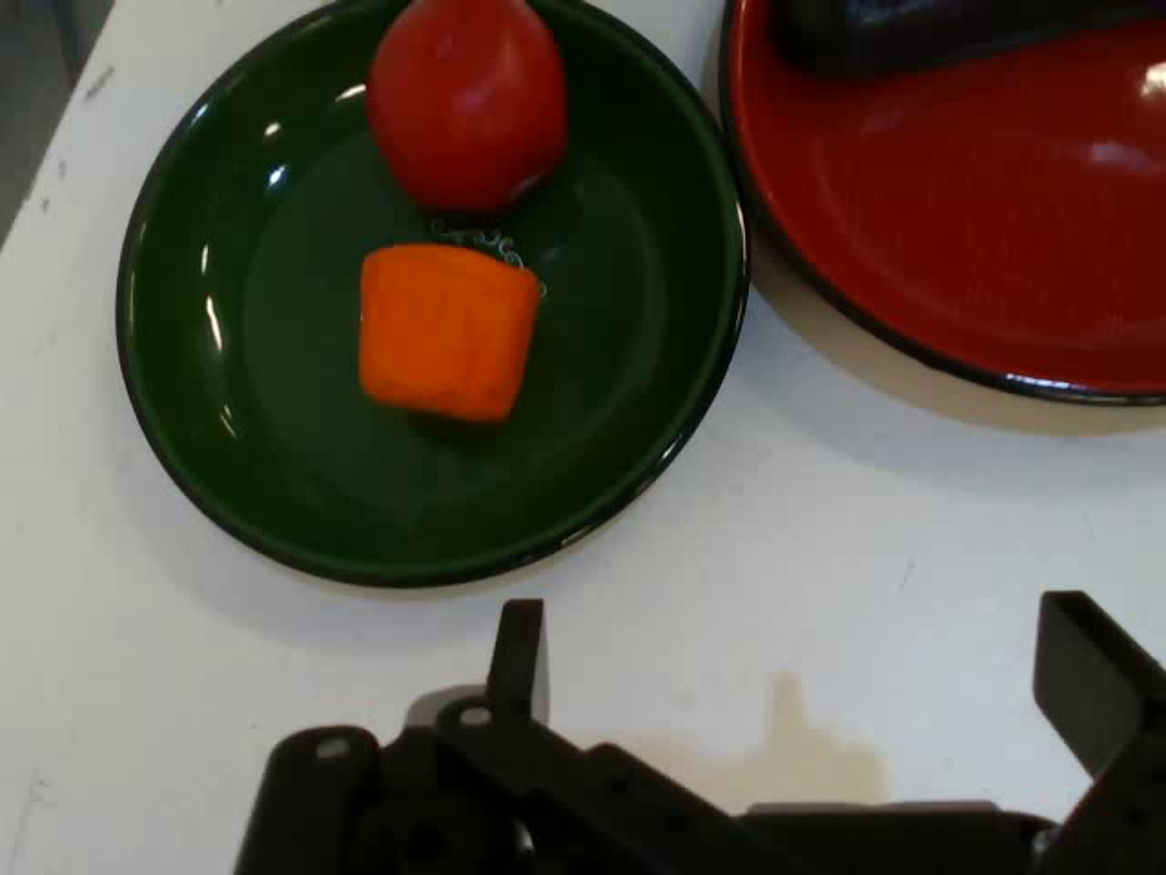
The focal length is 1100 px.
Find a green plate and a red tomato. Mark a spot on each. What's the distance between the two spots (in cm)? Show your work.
Green plate: pixel (268, 199), depth ≈ 42.9 cm
Red tomato: pixel (467, 82), depth ≈ 36.4 cm
Difference in the image plane ≈ 8.7 cm
Depth difference = 42.9 - 36.4 = 6.5 cm
Distance = √(difference in the image plane² + depth difference²) = √(8.7² + 6.5²) = 10.9 cm
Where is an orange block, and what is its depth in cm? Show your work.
Position in the image: (447, 310)
Edge pixels: (363, 315), (528, 346)
Size in pixels = √((528 - 363)² + (346 - 315)²) = 168 px
Real size ≈ 5.4 cm
Distance from the camera = focal length · real size / size in pixels = 1100 · 5.4 / 168 = 35.4 cm
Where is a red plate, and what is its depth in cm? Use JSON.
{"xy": [973, 208], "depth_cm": 39.0}
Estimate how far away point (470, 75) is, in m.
0.364
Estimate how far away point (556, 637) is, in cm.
37.7
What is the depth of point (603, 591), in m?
0.379
